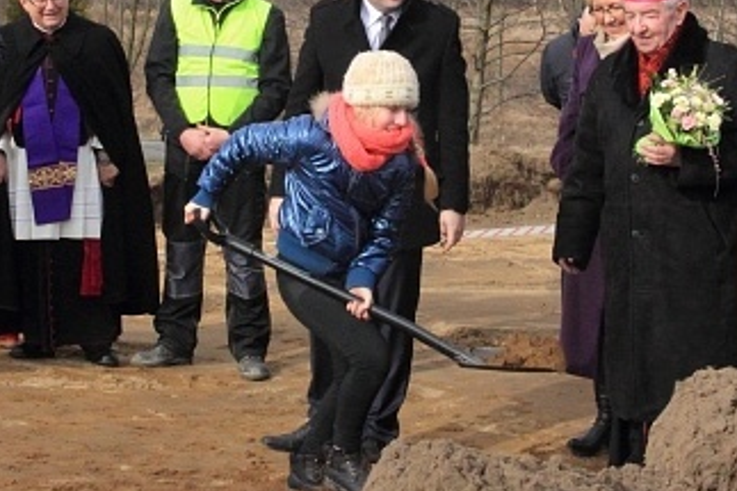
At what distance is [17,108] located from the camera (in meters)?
10.0

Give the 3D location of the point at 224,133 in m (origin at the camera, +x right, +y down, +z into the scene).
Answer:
(-0.70, -0.55, 9.77)

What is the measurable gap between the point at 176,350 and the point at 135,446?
1.98 metres

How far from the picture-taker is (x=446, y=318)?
12205 mm

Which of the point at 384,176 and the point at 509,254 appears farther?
the point at 509,254

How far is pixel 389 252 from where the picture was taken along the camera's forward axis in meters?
7.31

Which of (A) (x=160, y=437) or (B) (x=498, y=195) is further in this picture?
(B) (x=498, y=195)

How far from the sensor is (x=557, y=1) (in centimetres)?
2657

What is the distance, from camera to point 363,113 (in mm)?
6917

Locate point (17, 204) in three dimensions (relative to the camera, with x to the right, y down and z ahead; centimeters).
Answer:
(-178, -21, 1008)

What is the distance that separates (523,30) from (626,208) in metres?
28.8

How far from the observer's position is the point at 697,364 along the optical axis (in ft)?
22.7

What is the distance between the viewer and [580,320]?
8.38 meters

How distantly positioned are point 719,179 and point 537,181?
13392mm

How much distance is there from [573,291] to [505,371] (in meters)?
1.54

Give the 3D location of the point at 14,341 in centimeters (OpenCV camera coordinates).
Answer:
(-187, 51, 1058)

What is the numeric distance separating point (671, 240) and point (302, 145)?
1331 mm

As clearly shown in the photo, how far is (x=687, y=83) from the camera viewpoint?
21.5ft

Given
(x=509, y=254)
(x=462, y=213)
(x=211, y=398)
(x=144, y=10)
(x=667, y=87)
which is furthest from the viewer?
(x=144, y=10)

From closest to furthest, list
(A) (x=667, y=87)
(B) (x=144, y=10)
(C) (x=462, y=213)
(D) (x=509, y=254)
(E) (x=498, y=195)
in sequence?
(A) (x=667, y=87) → (C) (x=462, y=213) → (D) (x=509, y=254) → (E) (x=498, y=195) → (B) (x=144, y=10)

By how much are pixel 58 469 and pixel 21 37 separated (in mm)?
2968

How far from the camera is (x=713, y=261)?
6.85m

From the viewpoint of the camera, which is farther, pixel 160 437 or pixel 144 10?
pixel 144 10
